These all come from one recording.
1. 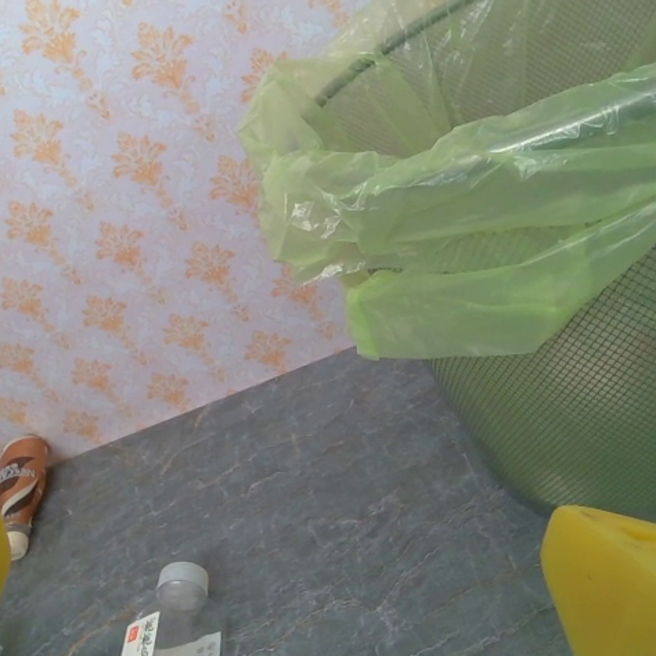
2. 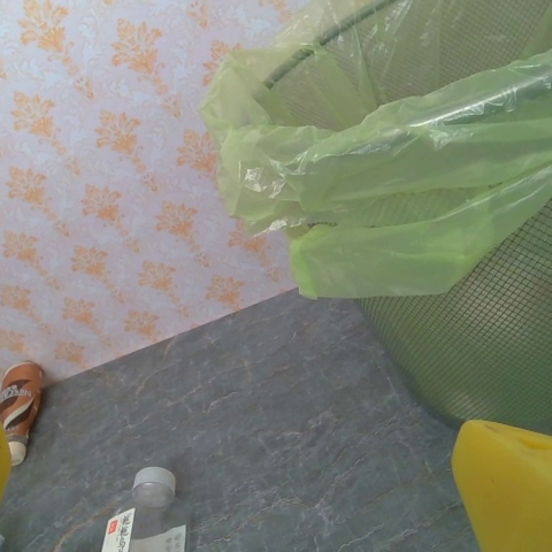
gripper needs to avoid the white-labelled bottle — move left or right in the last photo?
right
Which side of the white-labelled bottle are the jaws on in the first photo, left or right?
right
